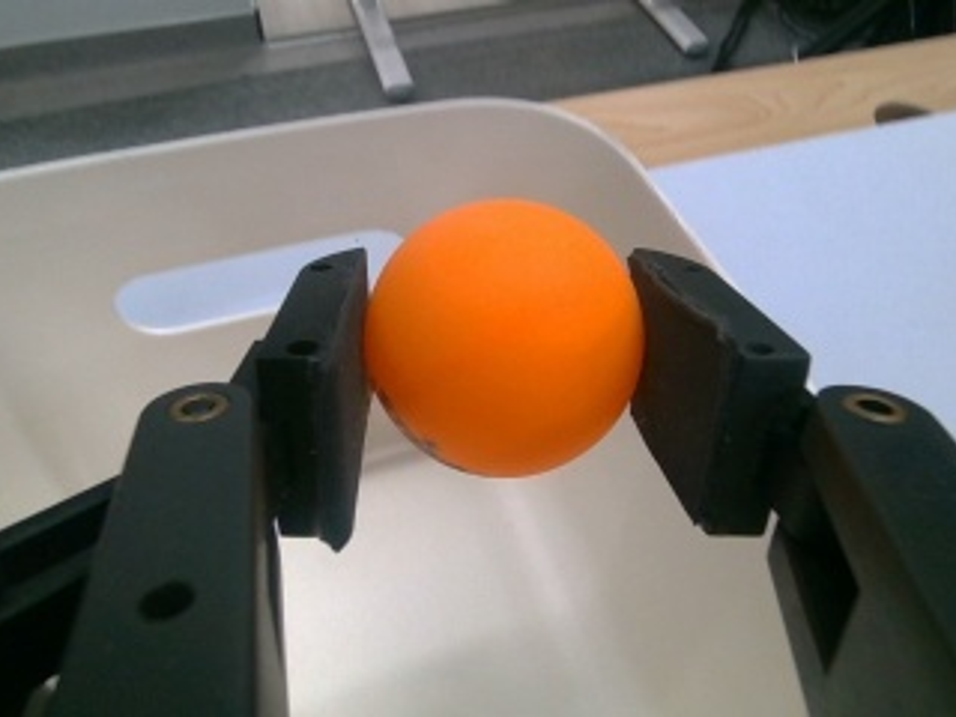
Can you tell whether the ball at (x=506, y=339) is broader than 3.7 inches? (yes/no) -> no
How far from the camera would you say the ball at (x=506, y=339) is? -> 3.8 inches
